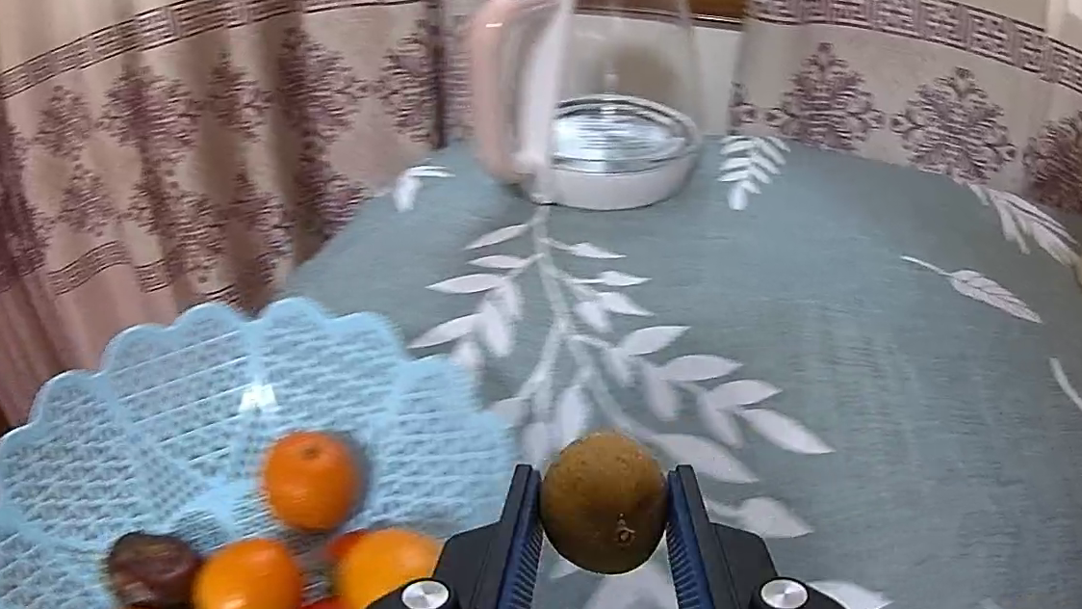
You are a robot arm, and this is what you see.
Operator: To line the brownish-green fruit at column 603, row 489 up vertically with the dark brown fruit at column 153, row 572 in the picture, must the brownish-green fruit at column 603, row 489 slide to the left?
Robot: yes
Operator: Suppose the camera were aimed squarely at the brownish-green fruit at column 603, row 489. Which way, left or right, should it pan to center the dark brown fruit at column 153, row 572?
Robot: left
